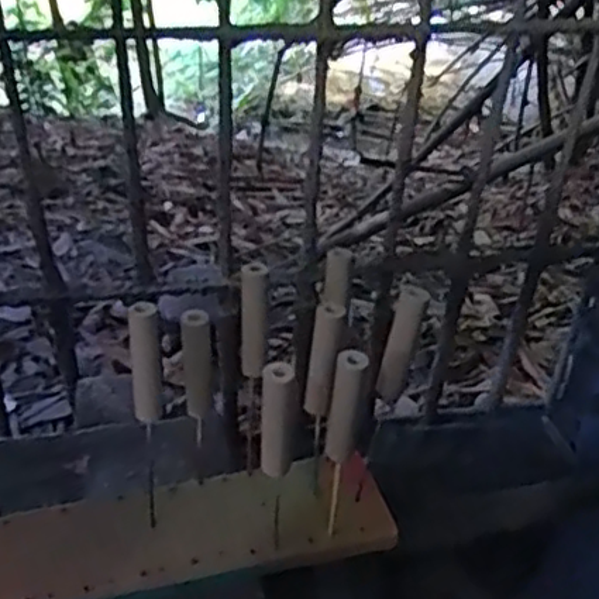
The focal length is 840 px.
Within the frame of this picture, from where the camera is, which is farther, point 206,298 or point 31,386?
point 31,386

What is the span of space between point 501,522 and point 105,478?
0.37m

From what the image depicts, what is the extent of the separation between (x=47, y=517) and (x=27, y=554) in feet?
0.14

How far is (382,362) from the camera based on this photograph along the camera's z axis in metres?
0.57

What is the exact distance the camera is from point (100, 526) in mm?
614

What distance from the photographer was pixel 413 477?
0.82 m

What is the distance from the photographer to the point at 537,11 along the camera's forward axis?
1018mm

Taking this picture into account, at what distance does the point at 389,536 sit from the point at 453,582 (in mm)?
167

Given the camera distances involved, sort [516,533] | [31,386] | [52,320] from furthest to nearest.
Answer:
[52,320] → [31,386] → [516,533]

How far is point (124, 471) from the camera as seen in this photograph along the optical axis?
2.271 feet

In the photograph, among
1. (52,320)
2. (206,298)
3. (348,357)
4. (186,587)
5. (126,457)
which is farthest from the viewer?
(52,320)

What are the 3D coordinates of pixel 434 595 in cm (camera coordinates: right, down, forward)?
(12.1, 26.5, 73.8)

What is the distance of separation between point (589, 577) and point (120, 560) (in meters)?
0.44

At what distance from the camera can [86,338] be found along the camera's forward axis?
254.0 cm

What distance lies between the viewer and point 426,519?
76.9 centimetres

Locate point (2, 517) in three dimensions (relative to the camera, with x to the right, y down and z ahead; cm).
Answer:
(-22.0, 16.2, 62.0)

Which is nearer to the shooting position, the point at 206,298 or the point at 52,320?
the point at 206,298

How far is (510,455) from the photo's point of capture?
1397 millimetres

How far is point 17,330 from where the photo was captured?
8.201 ft

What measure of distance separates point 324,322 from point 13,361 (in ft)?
6.33

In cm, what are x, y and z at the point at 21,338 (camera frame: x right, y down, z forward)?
(-81.4, 11.7, 248.1)

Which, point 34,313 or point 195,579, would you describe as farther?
point 34,313
